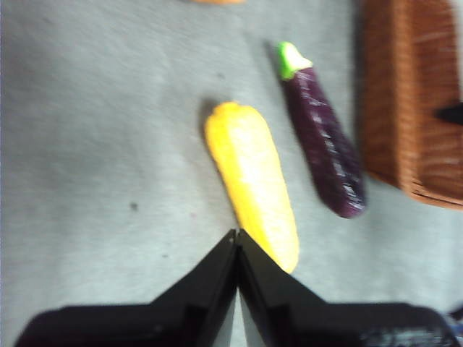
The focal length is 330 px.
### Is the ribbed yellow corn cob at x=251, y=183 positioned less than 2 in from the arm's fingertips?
no

